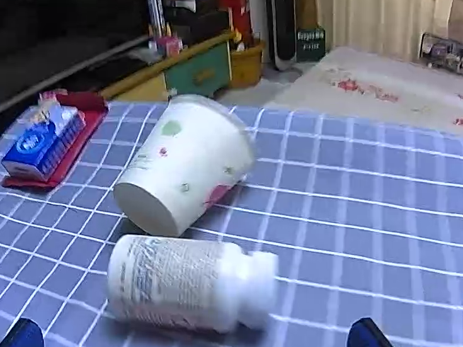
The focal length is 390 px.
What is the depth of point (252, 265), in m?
0.193
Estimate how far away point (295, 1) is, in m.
2.044
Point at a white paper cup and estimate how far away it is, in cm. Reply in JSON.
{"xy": [182, 174], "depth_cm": 25.1}
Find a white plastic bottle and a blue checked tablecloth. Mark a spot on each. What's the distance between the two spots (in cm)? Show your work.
White plastic bottle: at (189, 287), depth ~ 19.0 cm
Blue checked tablecloth: at (387, 278), depth ~ 21.7 cm
Offset in the image plane ~ 12.2 cm
Depth offset = 21.7 - 19.0 = 2.7 cm
Straight-line distance = sqrt(offset in the image plane**2 + depth offset**2) = sqrt(12.2**2 + 2.7**2) = 12.5 cm
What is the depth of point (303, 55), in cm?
228.3
